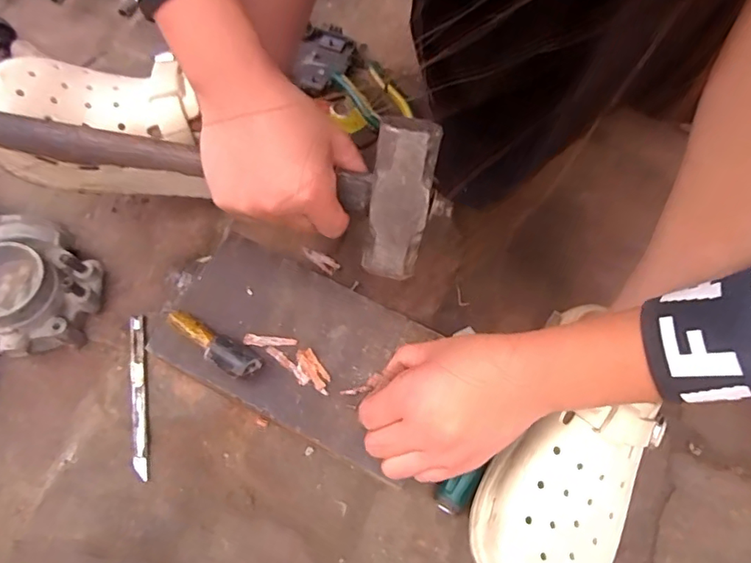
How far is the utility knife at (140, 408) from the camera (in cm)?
44.6
